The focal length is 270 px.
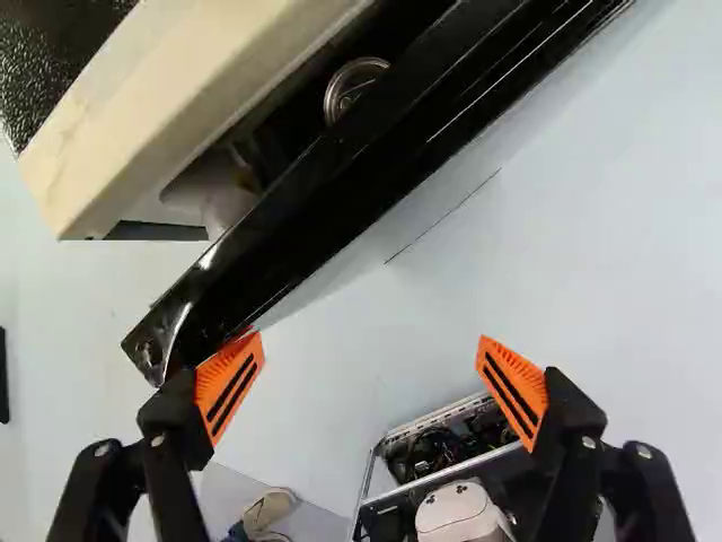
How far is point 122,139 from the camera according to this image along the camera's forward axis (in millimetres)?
130

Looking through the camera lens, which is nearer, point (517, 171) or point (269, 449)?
point (517, 171)

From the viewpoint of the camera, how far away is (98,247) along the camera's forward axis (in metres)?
1.080

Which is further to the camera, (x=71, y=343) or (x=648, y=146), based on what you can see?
(x=71, y=343)

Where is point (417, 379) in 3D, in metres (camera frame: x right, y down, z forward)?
(0.162, 0.337, 0.931)

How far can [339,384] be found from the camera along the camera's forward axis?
0.963 m

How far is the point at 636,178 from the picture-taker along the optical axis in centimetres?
76.2

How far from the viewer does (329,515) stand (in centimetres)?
108.5

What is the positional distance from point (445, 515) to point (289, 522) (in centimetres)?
93.3

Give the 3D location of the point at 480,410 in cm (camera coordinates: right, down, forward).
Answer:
(33.8, 39.7, 83.5)

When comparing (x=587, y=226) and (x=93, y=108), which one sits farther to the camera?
(x=587, y=226)

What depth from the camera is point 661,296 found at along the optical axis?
78.7 cm

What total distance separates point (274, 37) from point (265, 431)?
1199 millimetres

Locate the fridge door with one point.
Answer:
(328, 192)

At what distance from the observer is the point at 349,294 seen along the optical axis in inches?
35.92

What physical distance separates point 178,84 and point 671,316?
1.212 meters

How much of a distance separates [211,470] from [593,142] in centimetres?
183.9

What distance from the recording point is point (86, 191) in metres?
0.136
